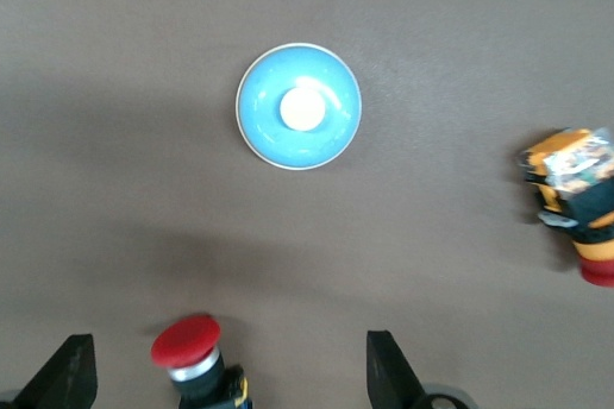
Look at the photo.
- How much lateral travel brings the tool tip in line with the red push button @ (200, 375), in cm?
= left: 2.0
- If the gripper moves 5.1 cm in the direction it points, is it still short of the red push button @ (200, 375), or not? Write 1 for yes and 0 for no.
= 1
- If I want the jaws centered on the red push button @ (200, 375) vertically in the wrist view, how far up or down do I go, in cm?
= down: 5.2
